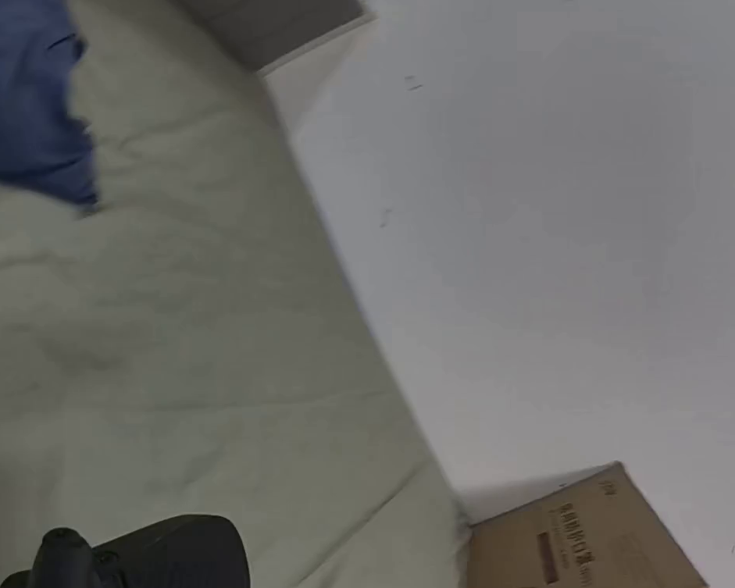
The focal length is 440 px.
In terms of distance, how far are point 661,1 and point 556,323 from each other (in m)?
1.105

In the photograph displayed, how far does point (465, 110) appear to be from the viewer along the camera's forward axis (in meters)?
1.149

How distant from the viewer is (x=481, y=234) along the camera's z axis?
1151 mm

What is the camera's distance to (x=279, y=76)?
1274mm

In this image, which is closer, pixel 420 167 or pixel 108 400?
pixel 108 400

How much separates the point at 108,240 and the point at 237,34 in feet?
2.751

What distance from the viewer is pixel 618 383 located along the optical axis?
107.1cm

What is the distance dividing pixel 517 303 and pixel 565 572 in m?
0.695

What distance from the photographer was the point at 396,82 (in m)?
1.193

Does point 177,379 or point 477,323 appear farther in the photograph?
point 477,323

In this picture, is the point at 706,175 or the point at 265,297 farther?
the point at 706,175

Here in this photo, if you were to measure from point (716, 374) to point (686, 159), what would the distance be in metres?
0.650

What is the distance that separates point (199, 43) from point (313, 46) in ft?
1.580

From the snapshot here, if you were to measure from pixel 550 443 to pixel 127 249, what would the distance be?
1127 mm

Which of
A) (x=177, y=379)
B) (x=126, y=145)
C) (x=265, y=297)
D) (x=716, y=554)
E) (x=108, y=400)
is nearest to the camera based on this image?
(x=108, y=400)

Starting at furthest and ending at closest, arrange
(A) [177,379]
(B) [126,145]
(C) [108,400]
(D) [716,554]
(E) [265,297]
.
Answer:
(D) [716,554] > (E) [265,297] > (B) [126,145] > (A) [177,379] > (C) [108,400]

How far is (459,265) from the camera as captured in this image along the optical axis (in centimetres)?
116.8

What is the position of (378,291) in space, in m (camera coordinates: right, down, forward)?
(0.029, -0.006, 1.223)

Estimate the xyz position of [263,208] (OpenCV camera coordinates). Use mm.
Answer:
(-212, -169, 878)

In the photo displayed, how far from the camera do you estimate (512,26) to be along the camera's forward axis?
3.630 ft

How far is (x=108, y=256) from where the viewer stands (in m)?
0.427

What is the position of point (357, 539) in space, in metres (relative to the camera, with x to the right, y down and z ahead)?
(-0.034, 0.373, 0.620)

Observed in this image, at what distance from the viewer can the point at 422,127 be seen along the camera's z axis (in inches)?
46.45
